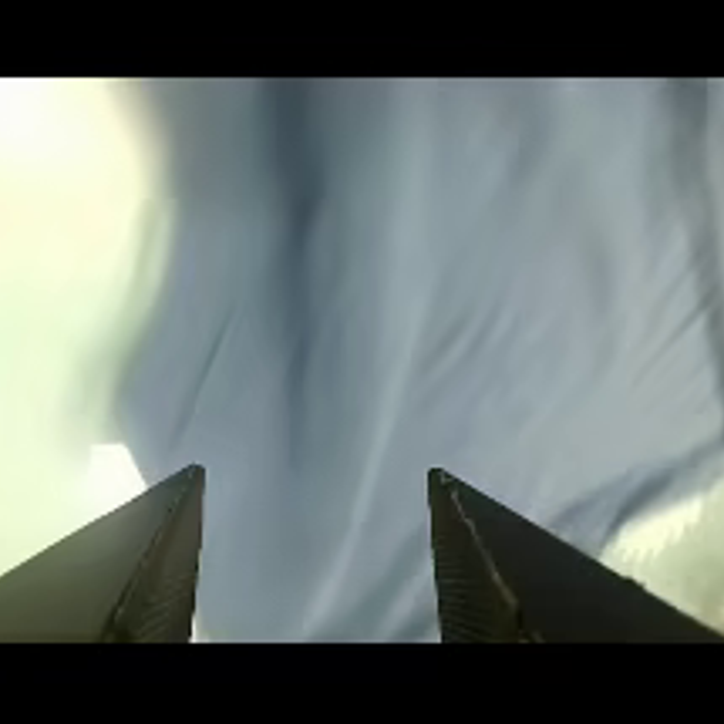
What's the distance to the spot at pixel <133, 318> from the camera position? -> ~23.1 centimeters.
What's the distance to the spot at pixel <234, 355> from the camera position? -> ~25.7 centimeters.
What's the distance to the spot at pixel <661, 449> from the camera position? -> ~46.2 centimeters.
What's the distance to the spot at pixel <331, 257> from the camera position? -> ~26.6 centimeters.
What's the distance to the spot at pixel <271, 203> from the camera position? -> ~24.4 centimeters.
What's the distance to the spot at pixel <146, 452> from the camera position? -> ~25.1 centimeters.
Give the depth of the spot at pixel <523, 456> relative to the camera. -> ~38.1 centimeters.
